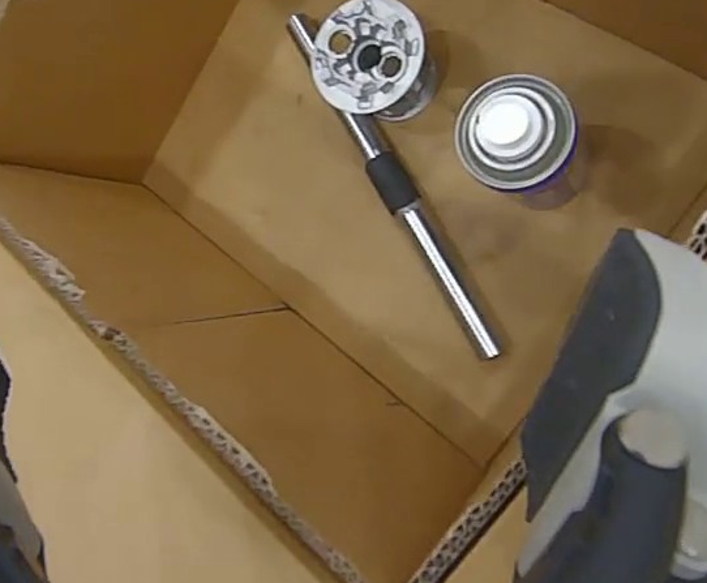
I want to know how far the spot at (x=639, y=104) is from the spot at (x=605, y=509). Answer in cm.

Straight line: 27.4 centimetres.

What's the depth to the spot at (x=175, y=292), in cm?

Close to 30.7 centimetres.

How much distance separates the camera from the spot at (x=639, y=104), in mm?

Somewhere near 299 millimetres.

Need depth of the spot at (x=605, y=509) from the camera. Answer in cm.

7.4 centimetres.

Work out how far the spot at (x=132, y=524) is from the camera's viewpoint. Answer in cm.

Its depth is about 22.3 centimetres.

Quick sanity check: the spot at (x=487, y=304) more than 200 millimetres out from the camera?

Yes.

